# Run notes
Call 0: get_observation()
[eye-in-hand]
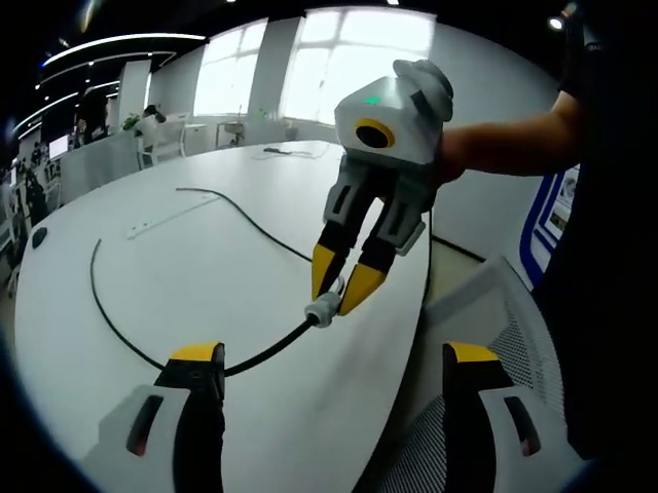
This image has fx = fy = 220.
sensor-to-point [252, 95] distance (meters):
2.618
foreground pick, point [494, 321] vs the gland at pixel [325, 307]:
gland at pixel [325, 307]
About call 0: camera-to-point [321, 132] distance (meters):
2.503
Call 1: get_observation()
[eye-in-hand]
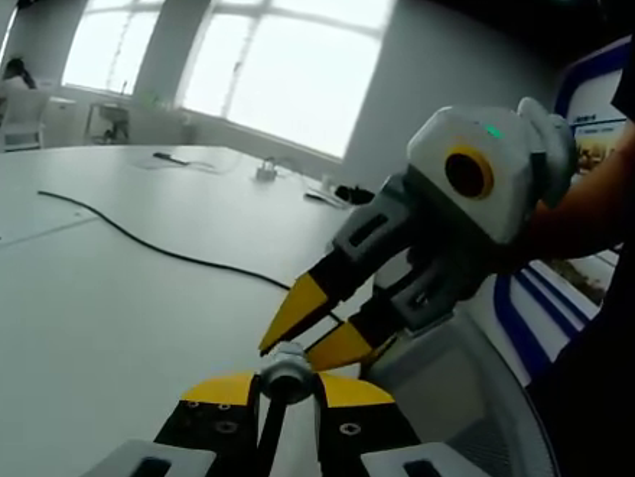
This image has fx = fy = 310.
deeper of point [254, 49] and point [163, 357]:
point [254, 49]
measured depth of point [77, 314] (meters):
0.286
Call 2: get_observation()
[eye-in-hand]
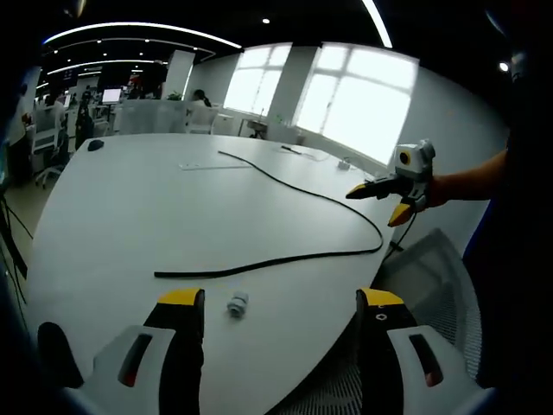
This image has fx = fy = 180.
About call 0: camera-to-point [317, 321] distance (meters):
0.160
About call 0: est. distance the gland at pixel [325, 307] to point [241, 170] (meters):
0.835
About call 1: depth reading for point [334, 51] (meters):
2.304
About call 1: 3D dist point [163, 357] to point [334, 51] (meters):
2.687
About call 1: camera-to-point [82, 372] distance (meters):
0.224
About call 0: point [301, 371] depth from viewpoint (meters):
0.229
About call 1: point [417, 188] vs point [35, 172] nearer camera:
point [417, 188]
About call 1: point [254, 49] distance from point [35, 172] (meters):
2.478
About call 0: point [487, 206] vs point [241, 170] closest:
point [241, 170]
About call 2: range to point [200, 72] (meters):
4.896
